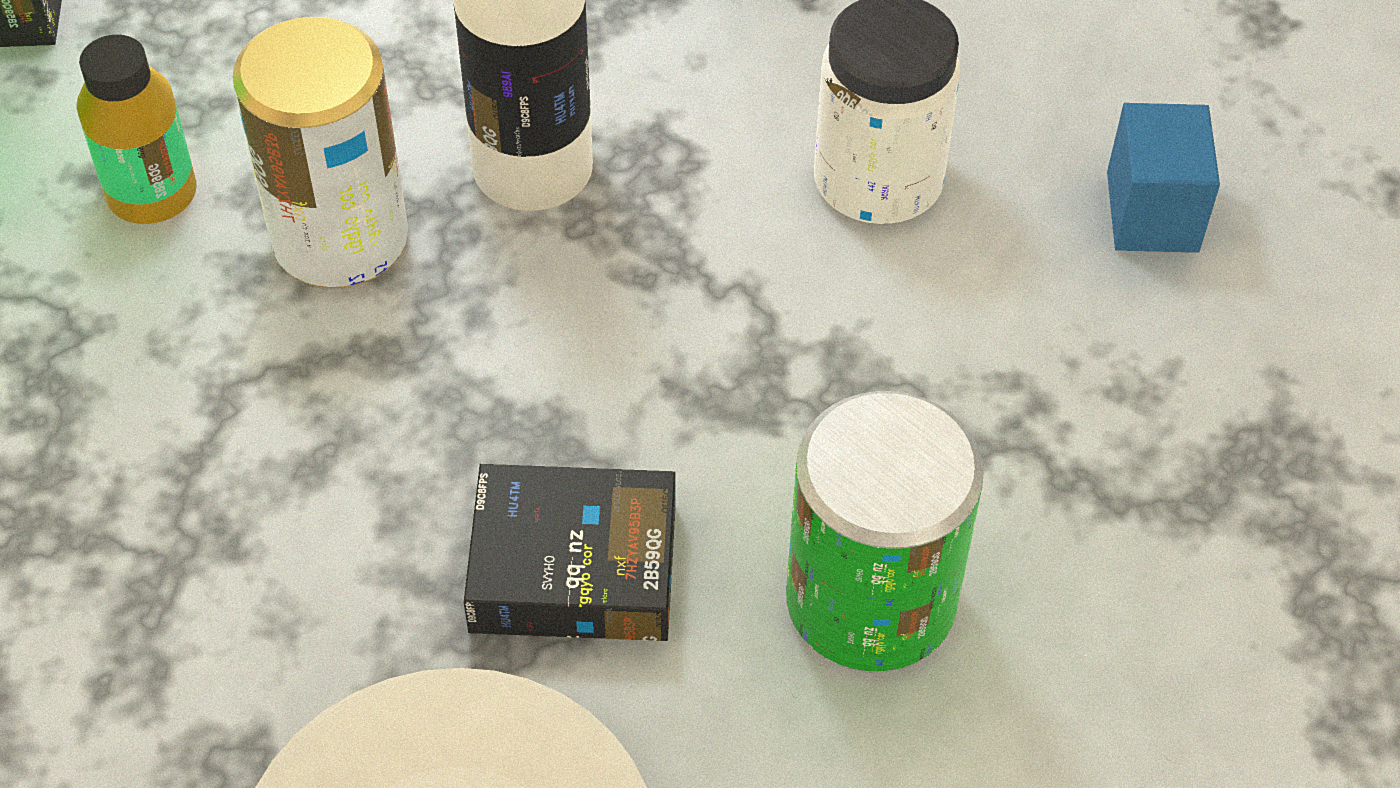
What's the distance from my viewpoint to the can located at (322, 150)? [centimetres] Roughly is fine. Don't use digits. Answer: Ninety-eight centimetres.
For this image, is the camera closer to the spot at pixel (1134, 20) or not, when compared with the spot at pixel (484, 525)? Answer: No.
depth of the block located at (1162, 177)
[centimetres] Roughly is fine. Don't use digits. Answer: One hundred four centimetres.
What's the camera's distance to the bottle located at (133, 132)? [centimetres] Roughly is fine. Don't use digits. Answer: One hundred four centimetres.
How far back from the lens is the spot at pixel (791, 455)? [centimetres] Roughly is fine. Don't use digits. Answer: One hundred one centimetres.
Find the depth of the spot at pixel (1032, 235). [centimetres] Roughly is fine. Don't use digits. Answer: One hundred nine centimetres.
